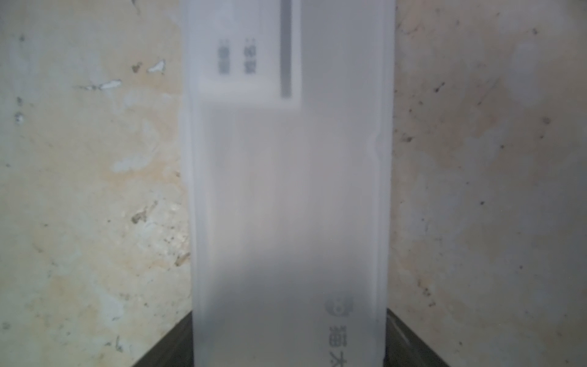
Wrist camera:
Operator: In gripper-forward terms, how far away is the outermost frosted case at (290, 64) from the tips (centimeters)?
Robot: It's 3.6 centimeters.
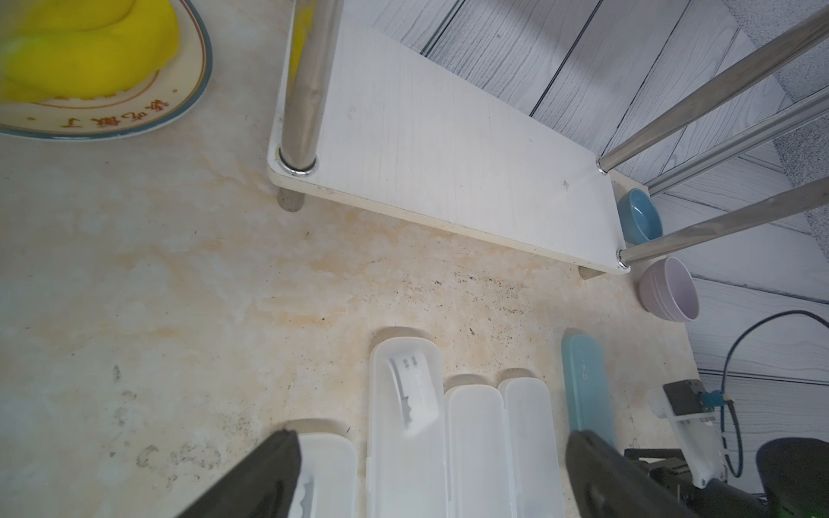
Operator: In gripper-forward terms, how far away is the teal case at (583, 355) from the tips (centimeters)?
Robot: It's 27.6 centimeters.
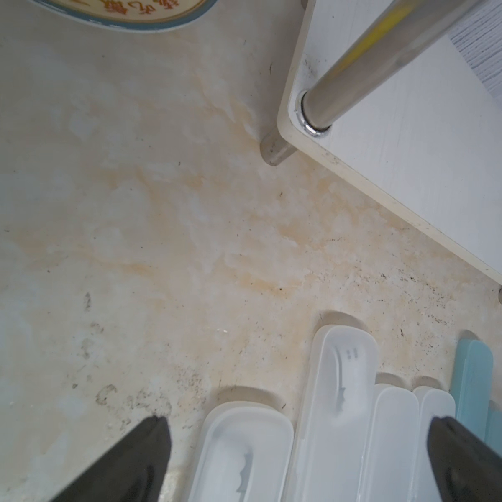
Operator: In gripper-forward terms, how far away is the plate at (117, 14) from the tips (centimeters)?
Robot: It's 16.2 centimeters.
